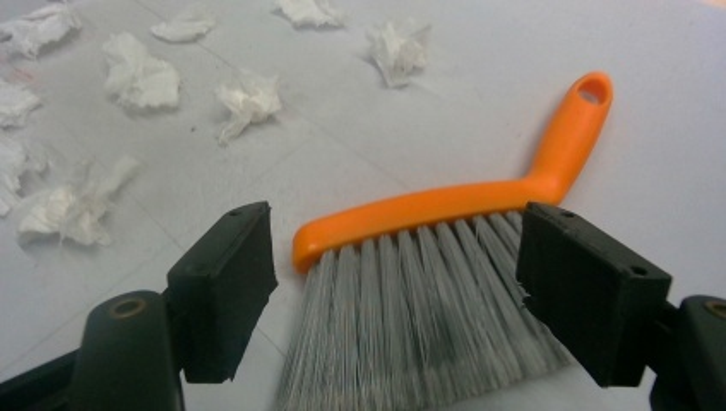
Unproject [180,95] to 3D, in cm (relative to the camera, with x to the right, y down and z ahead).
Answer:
(-10.3, -6.2, 21.0)

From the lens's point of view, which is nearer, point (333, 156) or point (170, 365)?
point (170, 365)

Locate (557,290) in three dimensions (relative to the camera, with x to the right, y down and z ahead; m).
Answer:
(0.043, 0.019, 0.082)

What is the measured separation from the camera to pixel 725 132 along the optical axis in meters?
0.211

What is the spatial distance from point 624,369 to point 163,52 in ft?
0.885

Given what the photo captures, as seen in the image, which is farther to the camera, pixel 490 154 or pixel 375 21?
pixel 375 21

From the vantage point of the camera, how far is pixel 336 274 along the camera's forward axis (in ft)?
0.465

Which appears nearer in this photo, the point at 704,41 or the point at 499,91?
the point at 499,91

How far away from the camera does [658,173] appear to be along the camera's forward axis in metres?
0.193

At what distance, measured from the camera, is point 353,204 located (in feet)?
0.577

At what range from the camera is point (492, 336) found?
0.414ft

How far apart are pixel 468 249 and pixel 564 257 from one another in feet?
0.221

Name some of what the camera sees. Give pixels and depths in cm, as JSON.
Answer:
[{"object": "brush", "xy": [480, 201], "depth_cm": 15.6}]

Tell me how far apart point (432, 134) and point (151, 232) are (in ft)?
0.477

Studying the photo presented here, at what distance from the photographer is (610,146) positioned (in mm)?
202

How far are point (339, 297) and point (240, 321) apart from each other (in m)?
0.062

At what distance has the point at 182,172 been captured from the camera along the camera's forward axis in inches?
7.16

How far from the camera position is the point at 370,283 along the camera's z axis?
13.8cm
